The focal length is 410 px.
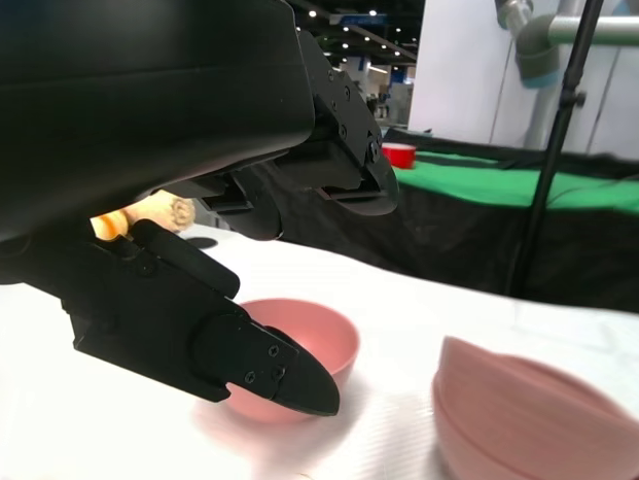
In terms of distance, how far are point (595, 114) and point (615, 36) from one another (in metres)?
0.599

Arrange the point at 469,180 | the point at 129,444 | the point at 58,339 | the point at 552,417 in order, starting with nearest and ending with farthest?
the point at 552,417 < the point at 129,444 < the point at 58,339 < the point at 469,180

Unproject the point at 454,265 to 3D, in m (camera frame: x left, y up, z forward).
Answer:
(-0.282, -0.053, 0.851)

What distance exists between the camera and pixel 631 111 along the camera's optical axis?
4.842ft

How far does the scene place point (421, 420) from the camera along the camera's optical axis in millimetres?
315

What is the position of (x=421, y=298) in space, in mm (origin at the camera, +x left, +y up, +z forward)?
(-134, -77, 535)

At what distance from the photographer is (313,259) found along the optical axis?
2.091 feet

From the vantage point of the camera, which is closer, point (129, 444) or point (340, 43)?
point (129, 444)

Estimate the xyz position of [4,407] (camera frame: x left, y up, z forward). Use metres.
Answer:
(0.228, -0.121, 0.294)

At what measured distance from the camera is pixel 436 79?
2734 millimetres

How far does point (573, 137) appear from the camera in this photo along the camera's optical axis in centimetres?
153.2

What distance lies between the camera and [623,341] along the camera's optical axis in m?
0.463

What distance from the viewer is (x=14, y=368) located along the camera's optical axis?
0.336 metres

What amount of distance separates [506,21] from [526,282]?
1.153 meters

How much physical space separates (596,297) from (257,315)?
0.677 meters

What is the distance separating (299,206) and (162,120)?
83.7cm

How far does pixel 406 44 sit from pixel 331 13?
93.3 centimetres

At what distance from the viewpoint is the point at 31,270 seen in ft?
0.244

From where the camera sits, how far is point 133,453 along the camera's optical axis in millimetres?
263

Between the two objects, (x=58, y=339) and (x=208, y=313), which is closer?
(x=208, y=313)

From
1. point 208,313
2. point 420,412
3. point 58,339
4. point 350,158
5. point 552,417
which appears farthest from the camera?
point 58,339

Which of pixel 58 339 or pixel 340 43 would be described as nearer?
pixel 58 339

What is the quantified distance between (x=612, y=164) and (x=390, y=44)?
4.129 metres
